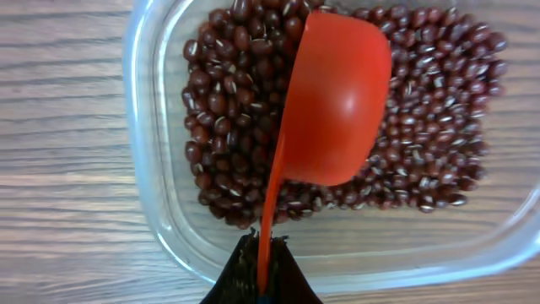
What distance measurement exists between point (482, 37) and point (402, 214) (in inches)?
4.37

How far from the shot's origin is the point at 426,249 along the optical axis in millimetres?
193

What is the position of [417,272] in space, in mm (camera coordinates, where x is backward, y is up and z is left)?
(-198, -89, -109)

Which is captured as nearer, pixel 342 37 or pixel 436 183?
pixel 342 37

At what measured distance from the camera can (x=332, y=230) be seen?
0.590 feet

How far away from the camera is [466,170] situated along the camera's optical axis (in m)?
0.156

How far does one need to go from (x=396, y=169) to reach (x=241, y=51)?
0.105m

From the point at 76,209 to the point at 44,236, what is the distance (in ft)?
0.087

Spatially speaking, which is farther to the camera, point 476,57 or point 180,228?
point 180,228

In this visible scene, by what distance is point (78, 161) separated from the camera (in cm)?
15.0

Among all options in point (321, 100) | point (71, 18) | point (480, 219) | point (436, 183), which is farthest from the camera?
point (480, 219)

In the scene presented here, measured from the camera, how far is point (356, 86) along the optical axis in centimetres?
9.9

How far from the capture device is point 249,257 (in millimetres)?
76

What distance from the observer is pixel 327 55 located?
0.100 m

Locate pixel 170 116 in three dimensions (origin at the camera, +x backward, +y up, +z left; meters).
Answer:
(-0.148, 0.019, 0.052)

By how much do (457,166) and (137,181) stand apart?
182 mm

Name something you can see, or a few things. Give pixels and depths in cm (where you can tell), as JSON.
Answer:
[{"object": "clear tub", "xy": [152, 169]}, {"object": "red scoop", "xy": [338, 100], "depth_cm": 9.9}, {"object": "beans", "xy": [236, 93], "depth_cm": 13.3}]

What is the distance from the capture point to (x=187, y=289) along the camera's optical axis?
182mm
